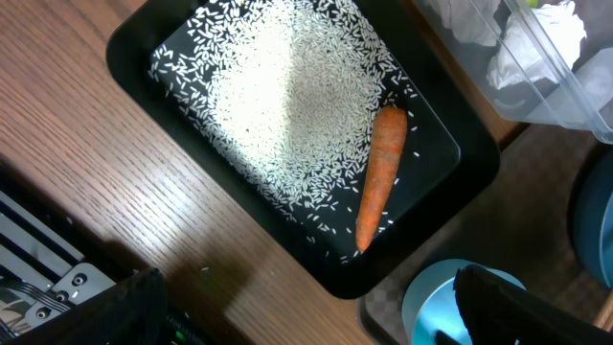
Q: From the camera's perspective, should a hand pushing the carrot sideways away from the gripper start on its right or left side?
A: left
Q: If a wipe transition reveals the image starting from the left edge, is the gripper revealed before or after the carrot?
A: before
